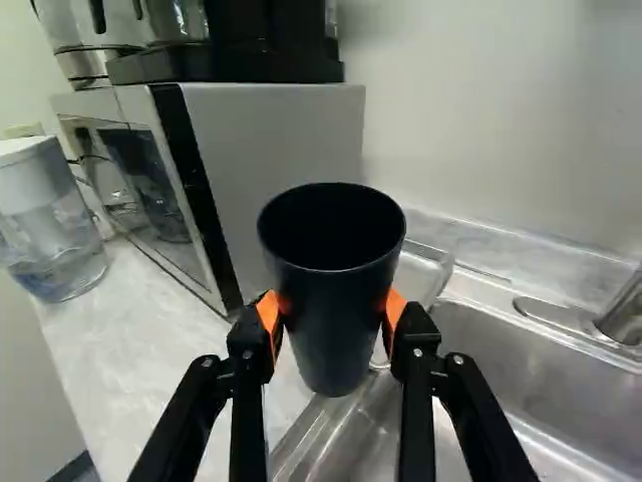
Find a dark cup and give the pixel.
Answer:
(335,300)

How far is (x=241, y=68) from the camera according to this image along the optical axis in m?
0.279

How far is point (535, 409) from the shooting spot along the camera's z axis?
0.405 m

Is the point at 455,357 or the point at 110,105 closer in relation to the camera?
the point at 455,357

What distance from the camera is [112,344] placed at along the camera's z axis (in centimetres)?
35.6

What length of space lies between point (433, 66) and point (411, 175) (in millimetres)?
196

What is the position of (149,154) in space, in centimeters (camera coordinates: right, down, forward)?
(-19.9, -10.8, 25.9)

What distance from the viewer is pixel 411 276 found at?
1.584ft

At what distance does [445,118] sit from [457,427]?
0.503m

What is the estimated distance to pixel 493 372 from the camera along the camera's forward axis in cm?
43.2

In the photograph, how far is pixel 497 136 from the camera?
1.362 ft

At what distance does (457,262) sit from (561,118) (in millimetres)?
293

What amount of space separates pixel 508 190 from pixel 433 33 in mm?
305

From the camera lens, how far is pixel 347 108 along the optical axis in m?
0.424

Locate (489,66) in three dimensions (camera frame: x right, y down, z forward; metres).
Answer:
(0.259, -0.302, 0.380)

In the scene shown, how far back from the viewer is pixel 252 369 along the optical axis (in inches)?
4.56

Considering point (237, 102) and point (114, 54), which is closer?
point (237, 102)

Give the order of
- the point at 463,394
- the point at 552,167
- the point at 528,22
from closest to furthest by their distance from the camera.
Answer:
the point at 463,394 < the point at 528,22 < the point at 552,167
